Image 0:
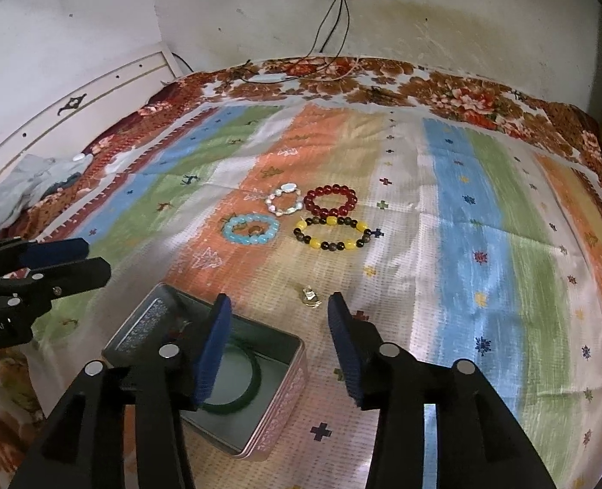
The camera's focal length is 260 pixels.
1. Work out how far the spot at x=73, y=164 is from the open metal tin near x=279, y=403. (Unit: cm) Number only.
86.1
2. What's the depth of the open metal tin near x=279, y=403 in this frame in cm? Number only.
14.4
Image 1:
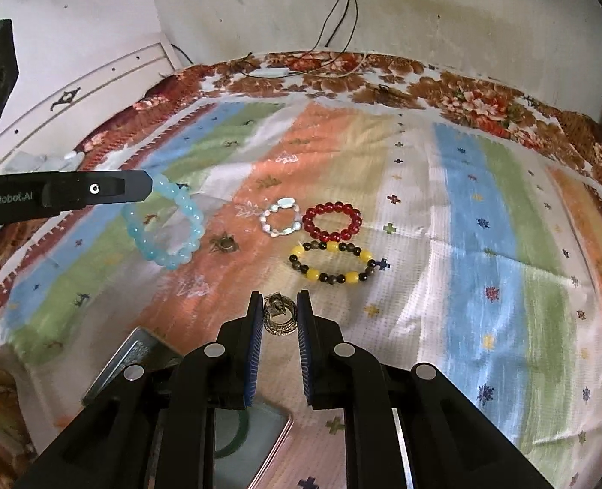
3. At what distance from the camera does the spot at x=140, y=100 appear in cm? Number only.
79.1
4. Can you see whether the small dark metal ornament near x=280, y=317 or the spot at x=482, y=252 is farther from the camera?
spot at x=482, y=252
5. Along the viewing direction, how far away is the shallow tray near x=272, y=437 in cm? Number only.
12.9
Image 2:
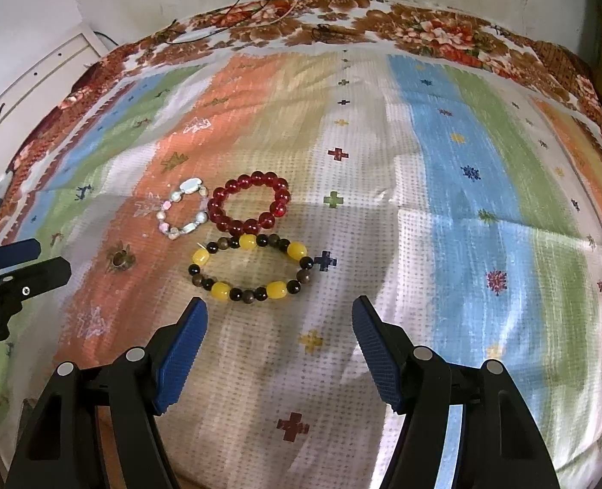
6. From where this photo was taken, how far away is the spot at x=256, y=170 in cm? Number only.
24.8
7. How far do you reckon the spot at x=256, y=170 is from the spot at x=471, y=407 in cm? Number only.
24.6
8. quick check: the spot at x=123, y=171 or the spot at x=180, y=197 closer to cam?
spot at x=180, y=197
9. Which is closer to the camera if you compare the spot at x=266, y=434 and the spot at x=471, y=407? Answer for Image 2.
spot at x=471, y=407
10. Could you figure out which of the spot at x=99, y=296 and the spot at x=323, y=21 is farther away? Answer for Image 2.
spot at x=323, y=21
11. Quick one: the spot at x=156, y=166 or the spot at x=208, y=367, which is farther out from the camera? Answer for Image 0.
spot at x=156, y=166
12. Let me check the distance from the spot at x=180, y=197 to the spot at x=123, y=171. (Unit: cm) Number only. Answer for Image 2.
12.7
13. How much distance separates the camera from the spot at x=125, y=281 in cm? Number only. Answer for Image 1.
27.8
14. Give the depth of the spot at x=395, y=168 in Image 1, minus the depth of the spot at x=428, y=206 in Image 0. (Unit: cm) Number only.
6.1
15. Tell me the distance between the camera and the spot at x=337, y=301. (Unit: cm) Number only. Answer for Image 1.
26.1
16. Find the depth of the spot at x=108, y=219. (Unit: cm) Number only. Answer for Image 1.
36.9
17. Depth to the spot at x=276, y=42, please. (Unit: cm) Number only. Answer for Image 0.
86.8
